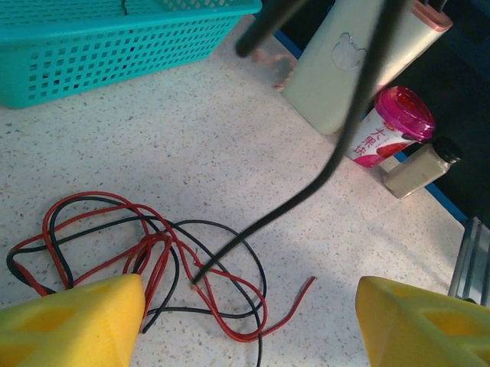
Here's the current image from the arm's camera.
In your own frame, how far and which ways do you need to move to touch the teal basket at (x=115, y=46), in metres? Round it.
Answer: Go 0.13 m left, 0.06 m up and 0.23 m forward.
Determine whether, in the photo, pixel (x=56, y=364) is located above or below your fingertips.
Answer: In the photo, pixel (x=56, y=364) is below the fingertips.
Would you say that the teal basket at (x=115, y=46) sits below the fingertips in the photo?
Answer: No.
